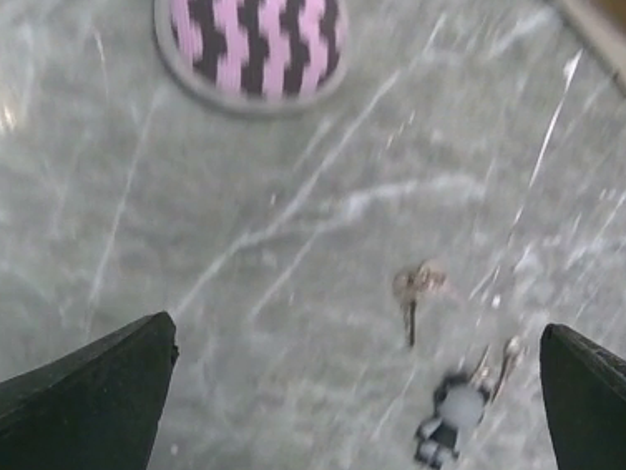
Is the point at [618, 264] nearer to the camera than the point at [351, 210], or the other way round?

point at [351, 210]

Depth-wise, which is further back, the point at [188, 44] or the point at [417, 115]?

point at [417, 115]

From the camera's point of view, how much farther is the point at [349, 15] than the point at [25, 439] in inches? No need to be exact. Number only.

10

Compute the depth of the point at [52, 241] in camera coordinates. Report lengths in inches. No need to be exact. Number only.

11

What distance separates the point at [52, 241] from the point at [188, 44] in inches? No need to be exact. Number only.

4

